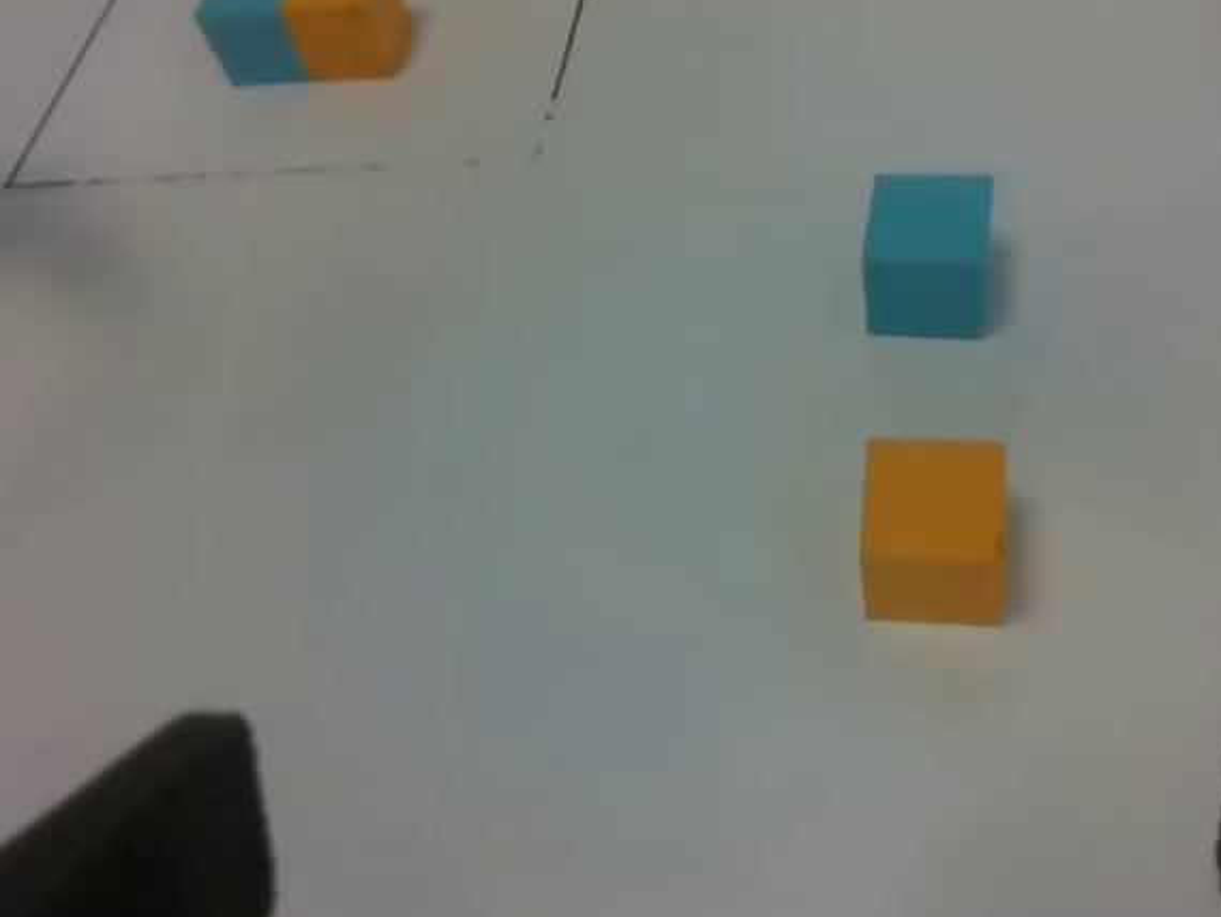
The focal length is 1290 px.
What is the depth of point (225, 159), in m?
0.540
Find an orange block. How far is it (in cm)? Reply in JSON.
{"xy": [935, 508], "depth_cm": 35.6}
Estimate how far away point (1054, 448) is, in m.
0.400
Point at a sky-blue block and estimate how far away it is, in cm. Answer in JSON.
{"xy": [926, 258], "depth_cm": 40.7}
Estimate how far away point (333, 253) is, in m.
0.499
